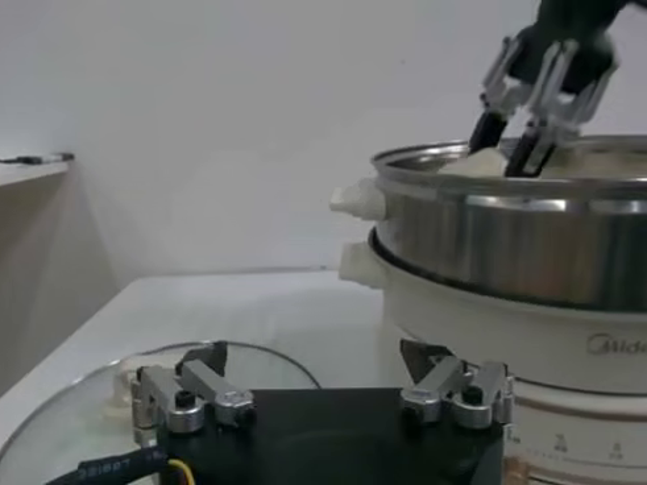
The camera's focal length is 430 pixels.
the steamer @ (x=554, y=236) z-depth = 0.246 m
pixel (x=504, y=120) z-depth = 0.375 m
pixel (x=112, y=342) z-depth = 0.525 m
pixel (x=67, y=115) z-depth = 0.674 m
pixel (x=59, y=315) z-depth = 0.770 m
